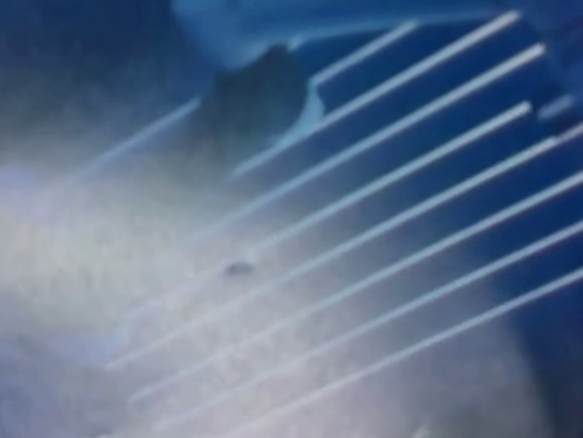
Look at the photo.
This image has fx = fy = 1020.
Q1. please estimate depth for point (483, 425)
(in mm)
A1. Around 110 millimeters.

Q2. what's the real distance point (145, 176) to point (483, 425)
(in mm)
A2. Around 45 millimeters.

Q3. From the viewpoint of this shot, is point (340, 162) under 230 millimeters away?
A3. Yep.

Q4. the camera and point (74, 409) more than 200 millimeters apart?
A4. Nope.

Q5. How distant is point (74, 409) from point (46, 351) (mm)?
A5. Around 8 millimeters.

